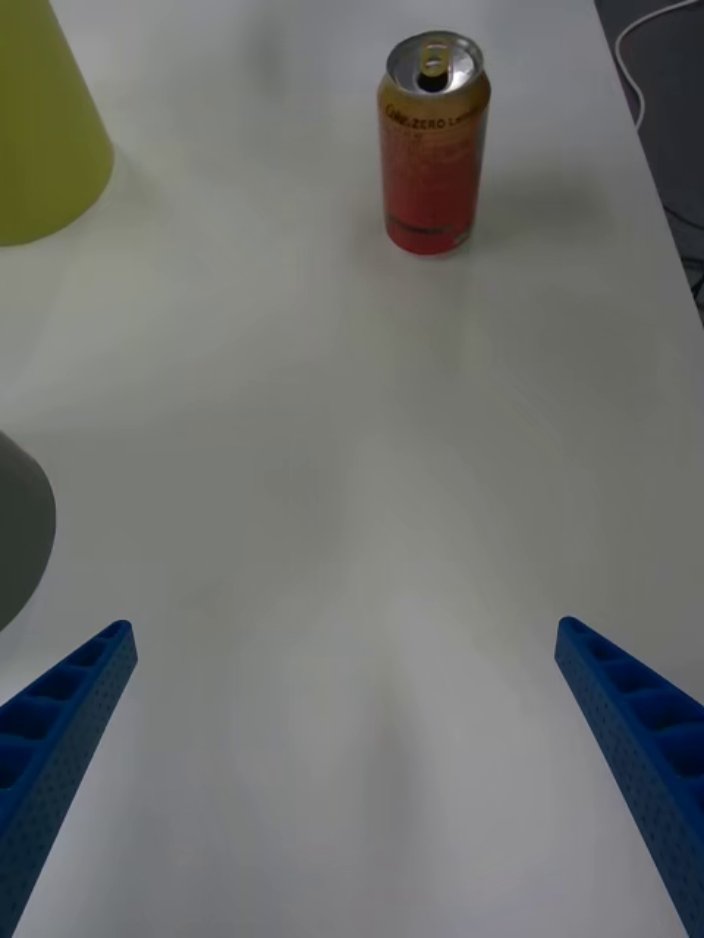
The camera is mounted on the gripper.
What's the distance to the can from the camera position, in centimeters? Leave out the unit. 29.7
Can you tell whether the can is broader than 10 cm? no
